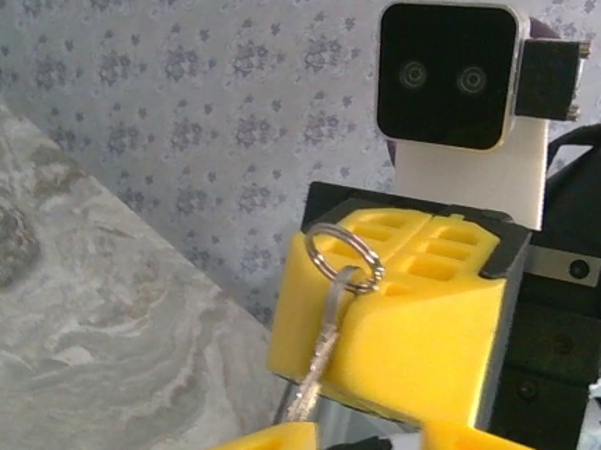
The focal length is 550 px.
> What depth would a depth sensor at the camera report for the spot at x=170, y=20?
0.663 m.
> Depth to the spot at x=377, y=375, please.
Roughly 0.086 m.
> depth from camera for the spot at x=167, y=342
I'd estimate 0.581 m.
